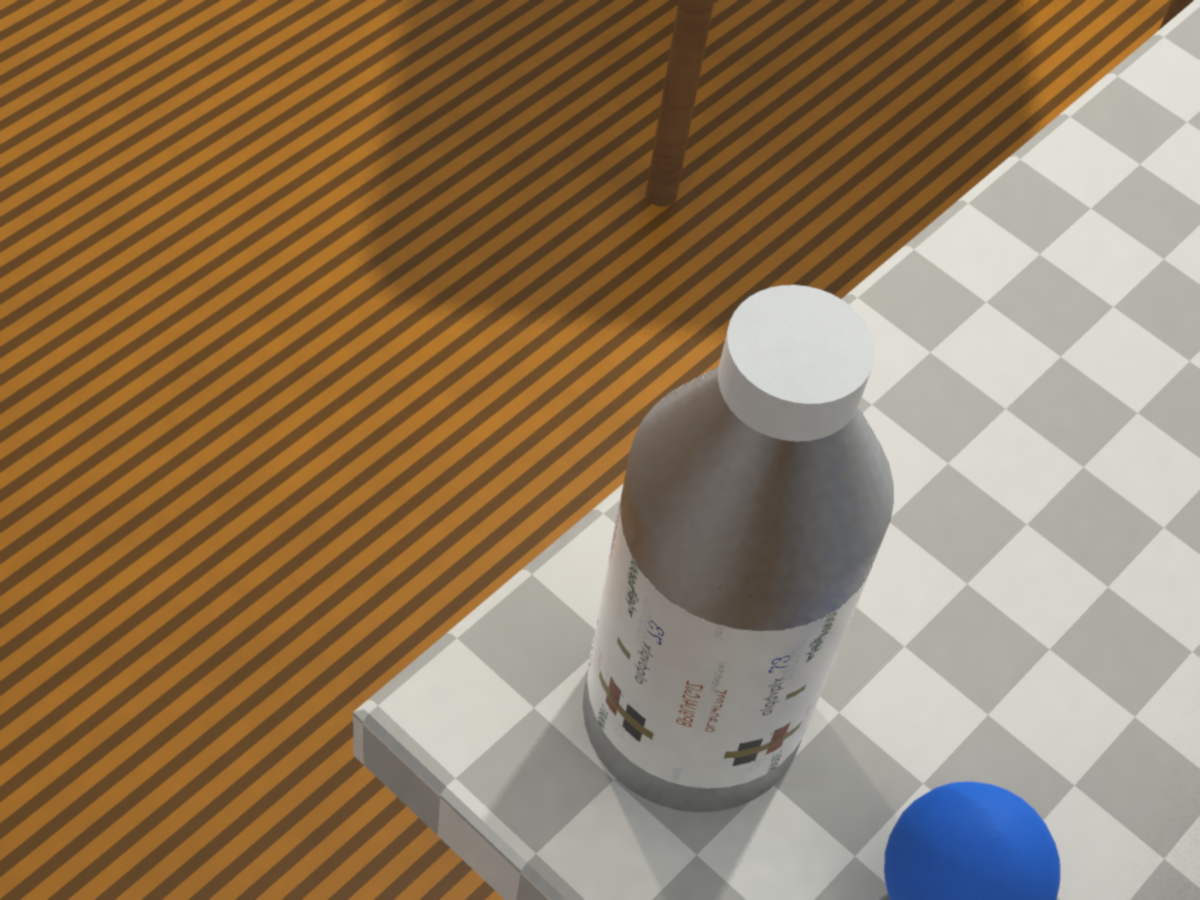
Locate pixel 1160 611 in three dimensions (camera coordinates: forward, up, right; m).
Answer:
(0.559, -0.046, 0.159)

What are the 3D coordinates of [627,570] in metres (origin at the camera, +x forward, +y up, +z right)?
(0.446, -0.027, 0.006)

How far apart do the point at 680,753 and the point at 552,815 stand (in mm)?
43

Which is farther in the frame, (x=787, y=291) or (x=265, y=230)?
(x=265, y=230)

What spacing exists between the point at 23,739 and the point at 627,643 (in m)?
1.029

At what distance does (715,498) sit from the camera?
1.352 ft

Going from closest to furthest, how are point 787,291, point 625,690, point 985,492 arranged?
point 787,291, point 625,690, point 985,492

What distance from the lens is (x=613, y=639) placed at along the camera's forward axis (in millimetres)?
472

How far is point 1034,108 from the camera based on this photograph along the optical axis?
1.849 m

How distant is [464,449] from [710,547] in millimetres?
1159

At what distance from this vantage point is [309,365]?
1600 mm

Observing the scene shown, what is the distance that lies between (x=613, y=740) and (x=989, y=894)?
3.96 inches

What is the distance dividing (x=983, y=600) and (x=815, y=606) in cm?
14.2

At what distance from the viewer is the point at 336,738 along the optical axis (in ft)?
4.644

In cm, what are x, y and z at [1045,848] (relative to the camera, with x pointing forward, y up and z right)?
(47.3, -9.6, 10.7)

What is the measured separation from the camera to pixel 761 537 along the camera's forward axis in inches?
16.24

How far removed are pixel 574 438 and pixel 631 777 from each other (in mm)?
1082

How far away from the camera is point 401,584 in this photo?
1493 millimetres

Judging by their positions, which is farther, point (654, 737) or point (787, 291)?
point (654, 737)

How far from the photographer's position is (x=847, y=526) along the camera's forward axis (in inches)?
16.46

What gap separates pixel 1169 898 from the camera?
0.510m

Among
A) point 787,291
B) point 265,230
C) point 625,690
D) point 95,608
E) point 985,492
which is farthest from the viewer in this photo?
point 265,230

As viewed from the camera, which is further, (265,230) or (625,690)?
(265,230)
